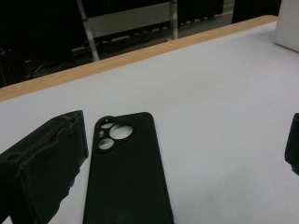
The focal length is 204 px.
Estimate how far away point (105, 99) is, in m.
0.33
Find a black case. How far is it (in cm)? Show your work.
Position in the image: (128, 172)
Opposite edges: (90, 168), (162, 168)
Size in pixels = 162 - 90 = 72 px
Real size ≈ 7.8 cm
Distance from the camera = focal length * real size / size in pixels = 204 * 7.8 / 72 = 22.1 cm
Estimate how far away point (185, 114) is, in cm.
28.8
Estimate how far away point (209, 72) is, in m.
0.37
